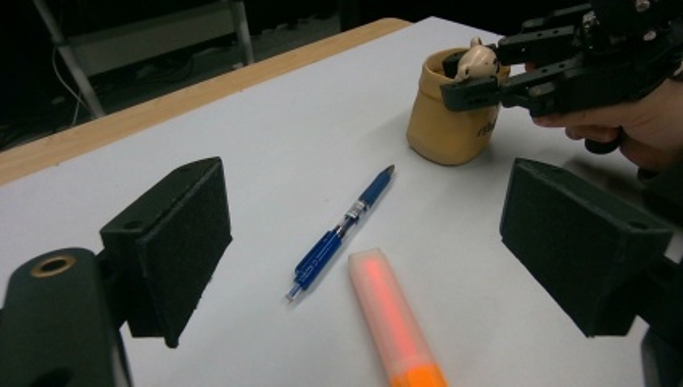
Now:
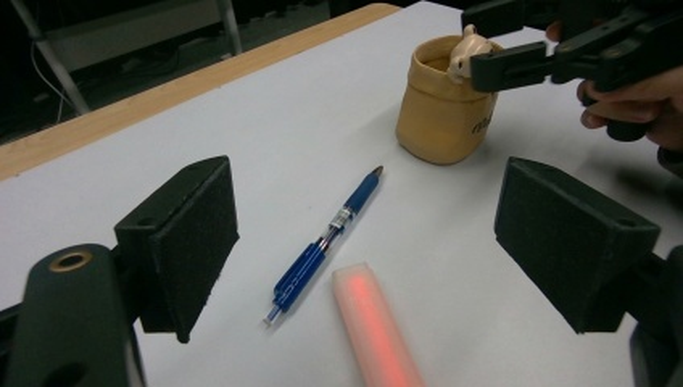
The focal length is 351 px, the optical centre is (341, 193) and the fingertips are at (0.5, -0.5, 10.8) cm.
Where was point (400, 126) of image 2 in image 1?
[410, 129]
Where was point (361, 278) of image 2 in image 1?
[375, 261]
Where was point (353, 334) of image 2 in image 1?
[368, 309]
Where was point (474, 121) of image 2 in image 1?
[479, 125]
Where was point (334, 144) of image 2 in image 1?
[348, 144]
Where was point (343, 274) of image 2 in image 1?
[359, 258]
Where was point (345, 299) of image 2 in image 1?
[360, 279]
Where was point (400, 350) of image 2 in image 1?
[410, 324]
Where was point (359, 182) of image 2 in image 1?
[372, 179]
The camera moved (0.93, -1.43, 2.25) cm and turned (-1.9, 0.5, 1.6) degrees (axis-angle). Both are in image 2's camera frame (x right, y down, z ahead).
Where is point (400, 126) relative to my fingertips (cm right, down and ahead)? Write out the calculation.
In image 1: (410, 129)
Lens distortion: small
With the camera's turn undone = (410, 129) rotated by (1.9, -0.5, -1.6) degrees = (405, 115)
Disparity in y = 115 − 126 = -11 px
Pixels from centre = 115 − 193 = -78 px
Depth = (focal length × move down − pixels from centre × move ahead) ÷ disparity = (351 × (-1.43) − (-78) × 2.25) ÷ (-11) = (-501.93 − (-175.5)) ÷ (-11) = -326.43 ÷ (-11) = 29.7 cm
Right of the camera = (x − centre x) × depth ÷ focal length = (400 − 341) × 29.7 ÷ 351 = 5.0 cm
Down from the camera = (y − centre y) × depth ÷ focal length = (126 − 193) × 29.7 ÷ 351 = -5.7 cm
From the fingertips = (right, down, depth) − fingertips = (5.0, -5.7, 29.7) − (0.5, -0.5, 10.8) = (4.5, -5.2, 18.9) cm
Is that point where the fingertips would close? no
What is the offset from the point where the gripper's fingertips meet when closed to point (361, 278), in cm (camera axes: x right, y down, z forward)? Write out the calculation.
In image 1: (375, 261)
Lens distortion: small
With the camera's turn undone = (375, 261) rotated by (1.9, -0.5, -1.6) degrees = (373, 248)
Disparity in y = 248 − 278 = -30 px
Pixels from centre = 248 − 193 = 55 px
Depth = (focal length × move down − pixels from centre × move ahead) ÷ disparity = (351 × (-1.43) − 55 × 2.25) ÷ (-30) = (-501.93 − 123.75) ÷ (-30) = -625.68 ÷ (-30) = 20.9 cm
Right of the camera = (x − centre x) × depth ÷ focal length = (361 − 341) × 20.9 ÷ 351 = 1.2 cm
Down from the camera = (y − centre y) × depth ÷ focal length = (278 − 193) × 20.9 ÷ 351 = 5.1 cm
From the fingertips = (right, down, depth) − fingertips = (1.2, 5.1, 20.9) − (0.5, -0.5, 10.8) = (0.7, 5.6, 10.1) cm
Is that point where the fingertips would close? no
